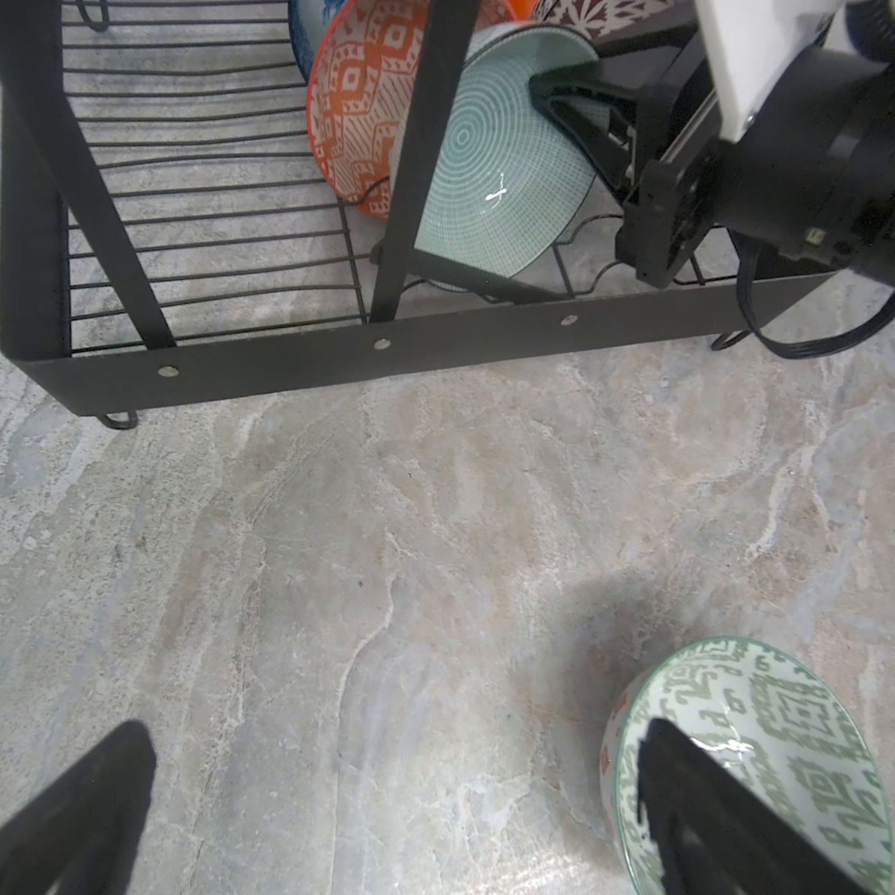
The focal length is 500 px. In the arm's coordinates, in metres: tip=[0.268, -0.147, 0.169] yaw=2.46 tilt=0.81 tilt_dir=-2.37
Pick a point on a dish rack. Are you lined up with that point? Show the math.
Dish rack: pixel (390, 353)
Where the gripper would land if it went straight down: (353, 687)
Error right in the picture ~ 0.014 m
Error up in the picture ~ 0.145 m
Picture right, in the arm's axes = (cos(yaw), sin(yaw)) = (cos(2.46), sin(2.46)) = (-0.777, 0.630)
Picture up, in the arm's axes = (-sin(yaw), cos(yaw)) = (-0.630, -0.777)
Move = error right * picture right + error up * picture up = 0.014 * (-0.777, 0.630) + 0.145 * (-0.630, -0.777) = (-0.102, -0.104) m
Target = tip + move = (0.268, -0.147) + (-0.102, -0.104) = (0.166, -0.251) m
Length of the move = sqrt((-0.102)**2 + (-0.104)**2) = 0.146 m
Lined up (within 0.02 m)? 0.146 >= 0.02, so no
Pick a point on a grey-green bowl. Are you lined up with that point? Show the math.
Grey-green bowl: pixel (778, 744)
Where the gripper would land if it went straight down: (353, 687)
Error right in the picture ~ 0.200 m
Error up in the picture ~ -0.026 m
Picture right, in the arm's axes = (cos(yaw), sin(yaw)) = (cos(2.46), sin(2.46)) = (-0.777, 0.630)
Picture up, in the arm's axes = (-sin(yaw), cos(yaw)) = (-0.630, -0.777)
Move = error right * picture right + error up * picture up = 0.200 * (-0.777, 0.630) + (-0.026) * (-0.630, -0.777) = (-0.139, 0.146) m
Target = tip + move = (0.268, -0.147) + (-0.139, 0.146) = (0.129, -0.001) m
Length of the move = sqrt((-0.139)**2 + 0.146**2) = 0.202 m
Lined up (within 0.02 m)? 0.202 >= 0.02, so no
